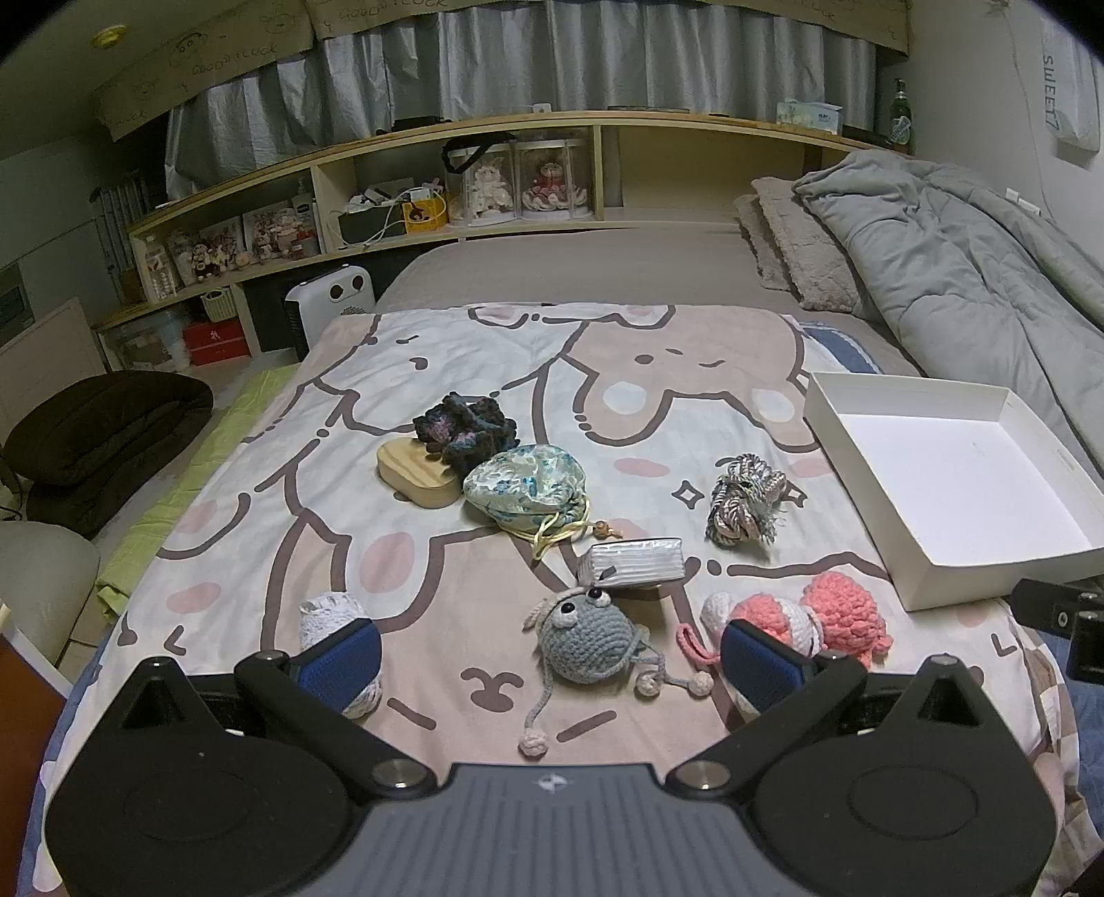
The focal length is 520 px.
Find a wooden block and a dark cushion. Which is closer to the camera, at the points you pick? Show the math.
Wooden block: pixel (427, 481), depth ≈ 41.1 cm
Dark cushion: pixel (132, 425), depth ≈ 82.1 cm
Depths: 41.1 < 82.1
Answer: wooden block
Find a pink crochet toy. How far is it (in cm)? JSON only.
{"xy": [837, 615], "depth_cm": 27.1}
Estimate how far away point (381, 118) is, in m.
1.163
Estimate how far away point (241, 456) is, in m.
0.465
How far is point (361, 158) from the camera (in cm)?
118.0
